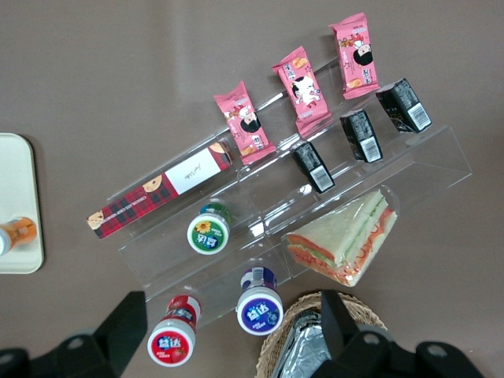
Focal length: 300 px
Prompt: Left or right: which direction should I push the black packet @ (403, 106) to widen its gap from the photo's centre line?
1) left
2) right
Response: 2)

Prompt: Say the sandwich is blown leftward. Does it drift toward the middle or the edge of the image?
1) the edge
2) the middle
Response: 2)

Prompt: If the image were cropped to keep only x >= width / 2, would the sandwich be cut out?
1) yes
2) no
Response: 2)

